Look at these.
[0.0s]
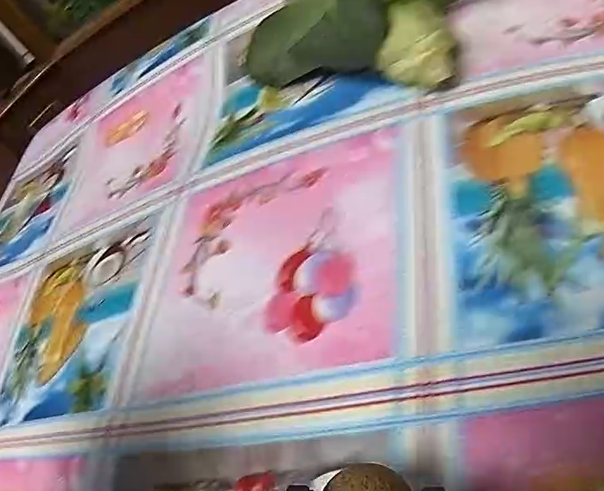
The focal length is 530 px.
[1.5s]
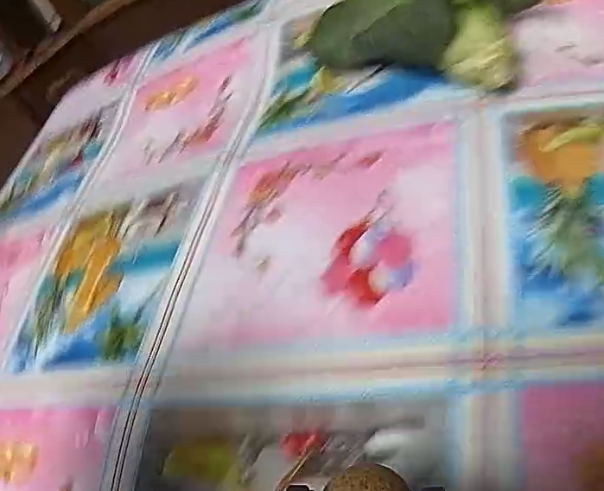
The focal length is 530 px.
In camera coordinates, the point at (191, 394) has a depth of two hundred seven millimetres.
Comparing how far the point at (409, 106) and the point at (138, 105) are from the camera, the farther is the point at (138, 105).
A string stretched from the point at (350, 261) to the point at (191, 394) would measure eighty-five millimetres.
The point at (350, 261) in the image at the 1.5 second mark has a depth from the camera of two hundred eighteen millimetres.
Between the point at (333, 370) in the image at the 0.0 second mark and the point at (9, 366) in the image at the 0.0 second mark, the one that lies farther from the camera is the point at (9, 366) in the image at the 0.0 second mark.
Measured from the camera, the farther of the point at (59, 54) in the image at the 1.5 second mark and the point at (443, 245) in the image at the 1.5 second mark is the point at (59, 54) in the image at the 1.5 second mark.
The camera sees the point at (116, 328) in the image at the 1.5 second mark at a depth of two hundred fifty-nine millimetres.
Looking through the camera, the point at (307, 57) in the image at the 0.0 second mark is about two hundred eighty-four millimetres away.
